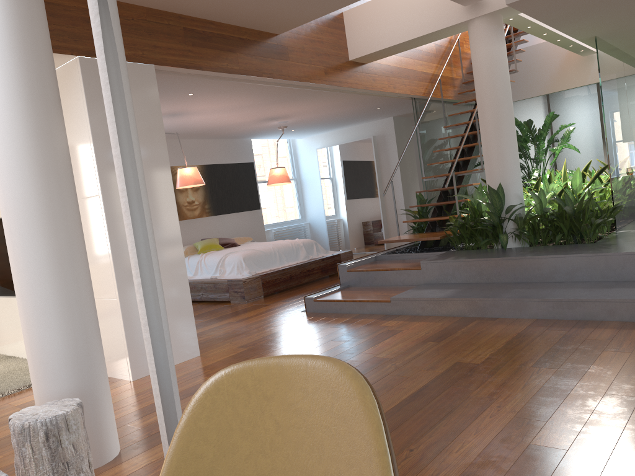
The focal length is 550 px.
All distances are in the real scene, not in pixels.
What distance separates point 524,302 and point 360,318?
1.40m

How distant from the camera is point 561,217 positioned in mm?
4949

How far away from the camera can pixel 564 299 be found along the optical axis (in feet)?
12.7

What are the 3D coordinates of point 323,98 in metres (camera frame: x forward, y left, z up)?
(6.98, -0.07, 1.77)

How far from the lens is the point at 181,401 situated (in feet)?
10.8

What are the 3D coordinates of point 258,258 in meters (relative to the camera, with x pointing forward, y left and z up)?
(7.09, 0.76, -0.27)

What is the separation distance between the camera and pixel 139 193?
223 cm

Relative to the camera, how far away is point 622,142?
587cm

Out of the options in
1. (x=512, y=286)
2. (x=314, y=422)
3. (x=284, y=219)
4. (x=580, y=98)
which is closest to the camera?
(x=314, y=422)

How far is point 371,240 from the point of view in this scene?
33.0ft

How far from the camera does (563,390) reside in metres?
2.66

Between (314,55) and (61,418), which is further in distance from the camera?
(314,55)

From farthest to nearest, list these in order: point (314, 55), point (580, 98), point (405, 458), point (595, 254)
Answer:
point (580, 98) → point (314, 55) → point (595, 254) → point (405, 458)

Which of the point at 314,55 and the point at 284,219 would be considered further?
the point at 284,219

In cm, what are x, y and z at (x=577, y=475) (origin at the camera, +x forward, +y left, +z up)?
(192, -90, -83)

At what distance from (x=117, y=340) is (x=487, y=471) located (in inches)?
111

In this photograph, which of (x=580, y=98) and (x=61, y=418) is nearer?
(x=61, y=418)

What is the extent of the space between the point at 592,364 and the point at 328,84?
3.93 metres

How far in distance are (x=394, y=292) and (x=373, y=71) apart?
282cm

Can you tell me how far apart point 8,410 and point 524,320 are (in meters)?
3.59

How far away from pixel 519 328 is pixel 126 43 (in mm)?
3471

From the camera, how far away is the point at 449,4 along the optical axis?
17.5ft

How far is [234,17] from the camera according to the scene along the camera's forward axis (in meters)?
4.65
